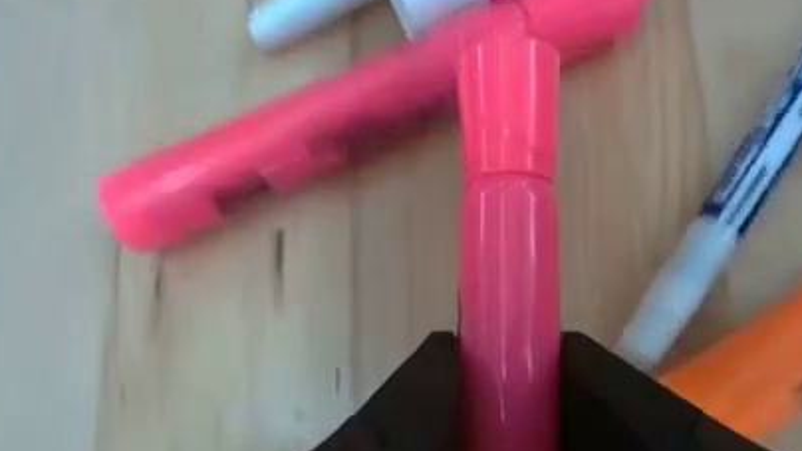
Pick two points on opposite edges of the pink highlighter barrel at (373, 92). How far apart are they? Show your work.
Real span ≈ 1.7 cm
Edges: (361, 64), (394, 138)
Span in pixels = √((394 − 361)² + (138 − 64)²) = 81 px
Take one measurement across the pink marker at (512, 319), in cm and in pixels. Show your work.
Real span ≈ 1.5 cm
Edges: (459, 319), (558, 319)
Span in pixels = 558 − 459 = 99 px
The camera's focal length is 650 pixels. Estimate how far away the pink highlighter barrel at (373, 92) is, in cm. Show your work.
Depth = focal length × real span ÷ span in pixels = 650 × 1.7 ÷ 81 = 13.6 cm
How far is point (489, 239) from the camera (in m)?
0.097
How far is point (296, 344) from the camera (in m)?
0.133
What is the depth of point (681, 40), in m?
0.143
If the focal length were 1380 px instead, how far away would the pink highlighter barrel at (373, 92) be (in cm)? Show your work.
Depth = focal length × real span ÷ span in pixels = 1380 × 1.7 ÷ 81 = 29.0 cm
